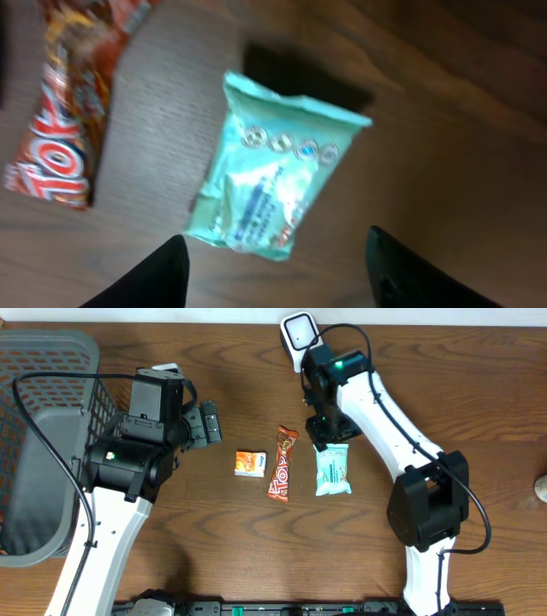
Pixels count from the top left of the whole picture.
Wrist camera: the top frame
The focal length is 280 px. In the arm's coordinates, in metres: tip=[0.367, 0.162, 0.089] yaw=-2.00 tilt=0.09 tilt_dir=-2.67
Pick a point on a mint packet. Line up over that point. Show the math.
Mint packet: at (273, 175)
Spot straight below the gripper: (262, 157)
Offset right in the image ≈ 0.005 m
Offset up in the image ≈ -0.012 m
Image right, in the arm's axes = (cos(yaw), sin(yaw)) = (cos(-2.00), sin(-2.00)) = (-0.416, -0.909)
Image up, in the arm's axes = (-sin(yaw), cos(yaw)) = (0.909, -0.416)
Move = offset right × image right + offset up × image up = 0.005 × (-0.416, -0.909) + (-0.012) × (0.909, -0.416) = (-0.013, 0.000) m
New position = tip + move = (0.367, 0.162) + (-0.013, 0.000) = (0.354, 0.162) m
Length of the move = √((-0.013)² + 0.000²) = 0.013 m
Lined up already (within 0.02 m)? 0.013 < 0.02, so yes
